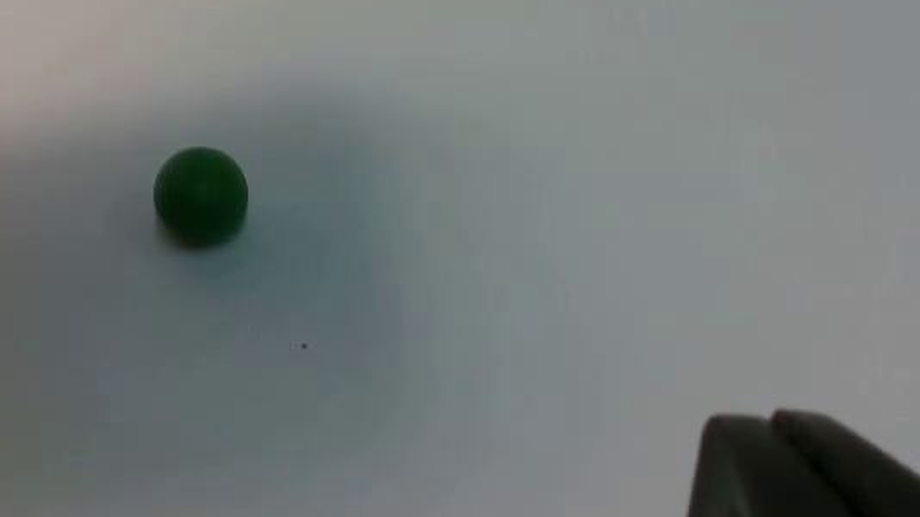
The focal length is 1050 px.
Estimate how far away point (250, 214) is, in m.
0.51
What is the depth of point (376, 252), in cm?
48.7
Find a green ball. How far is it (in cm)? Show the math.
Location: (202, 192)
Edges: (200, 149), (200, 247)
Apparent size = 247 − 149 = 98 px
Actual size ≈ 4.5 cm
Distance = focal length × actual size / apparent size = 1050 × 4.5 / 98 = 48.2 cm
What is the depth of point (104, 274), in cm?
48.4
